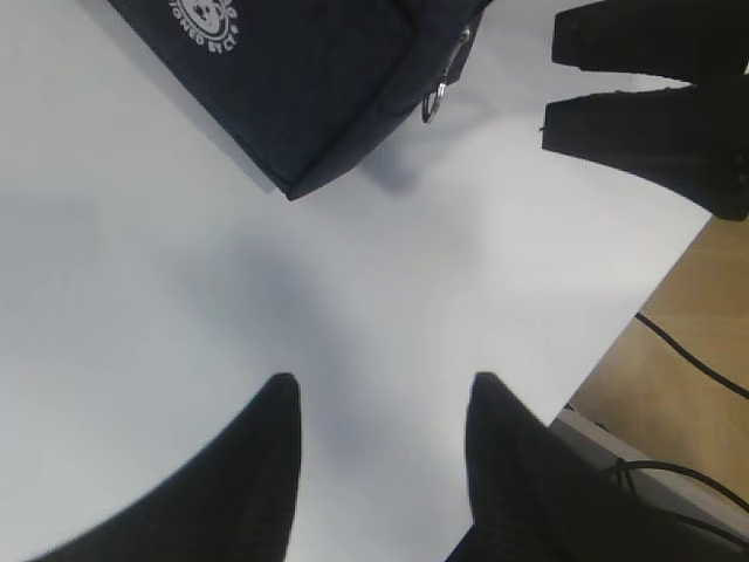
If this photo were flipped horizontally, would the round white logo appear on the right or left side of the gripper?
Right.
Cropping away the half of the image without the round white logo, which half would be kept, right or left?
Left.
